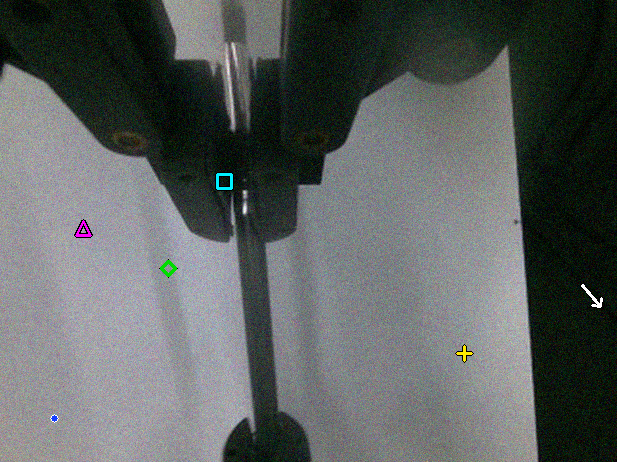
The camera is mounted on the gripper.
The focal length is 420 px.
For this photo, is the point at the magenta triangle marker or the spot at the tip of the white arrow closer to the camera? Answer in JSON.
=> {"answer": "point at the magenta triangle marker"}
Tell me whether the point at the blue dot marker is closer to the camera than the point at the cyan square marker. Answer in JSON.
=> {"answer": false}
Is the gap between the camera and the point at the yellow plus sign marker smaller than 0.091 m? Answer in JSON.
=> {"answer": false}
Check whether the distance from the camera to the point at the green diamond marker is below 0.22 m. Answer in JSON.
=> {"answer": true}
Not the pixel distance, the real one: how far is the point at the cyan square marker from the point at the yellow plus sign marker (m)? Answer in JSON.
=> {"answer_m": 0.142}
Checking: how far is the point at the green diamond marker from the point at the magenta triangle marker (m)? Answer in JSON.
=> {"answer_m": 0.038}
